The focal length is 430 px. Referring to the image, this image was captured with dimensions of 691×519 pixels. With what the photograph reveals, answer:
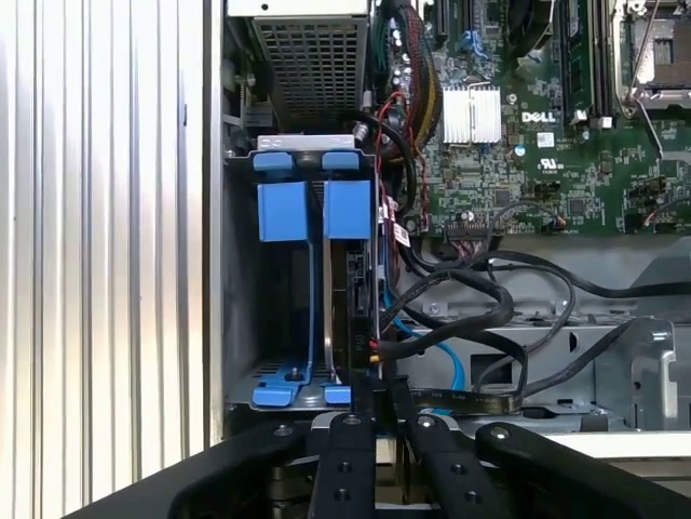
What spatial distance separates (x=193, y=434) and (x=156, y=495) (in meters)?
0.294

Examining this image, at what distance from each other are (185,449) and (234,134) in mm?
262

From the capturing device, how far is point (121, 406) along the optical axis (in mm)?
340

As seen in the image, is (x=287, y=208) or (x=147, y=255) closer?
(x=287, y=208)

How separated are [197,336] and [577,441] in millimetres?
275

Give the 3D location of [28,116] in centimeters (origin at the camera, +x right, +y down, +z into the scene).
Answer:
(-26.3, -12.4, 35.1)

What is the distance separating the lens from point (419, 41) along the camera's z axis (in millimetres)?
264

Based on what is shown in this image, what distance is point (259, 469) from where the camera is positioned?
9.2cm

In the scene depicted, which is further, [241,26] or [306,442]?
[241,26]

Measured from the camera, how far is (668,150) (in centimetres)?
33.6

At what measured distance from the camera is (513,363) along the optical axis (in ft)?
0.806

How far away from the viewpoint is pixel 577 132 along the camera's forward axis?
1.101ft

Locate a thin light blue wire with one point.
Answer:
(458, 368)

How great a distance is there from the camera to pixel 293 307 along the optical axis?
0.339 m

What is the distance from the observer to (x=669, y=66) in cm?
33.6

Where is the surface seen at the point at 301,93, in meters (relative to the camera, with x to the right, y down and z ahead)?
(-0.027, -0.106, 0.265)

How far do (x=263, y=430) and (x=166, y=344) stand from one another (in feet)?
0.899

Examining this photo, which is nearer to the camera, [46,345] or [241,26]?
[241,26]
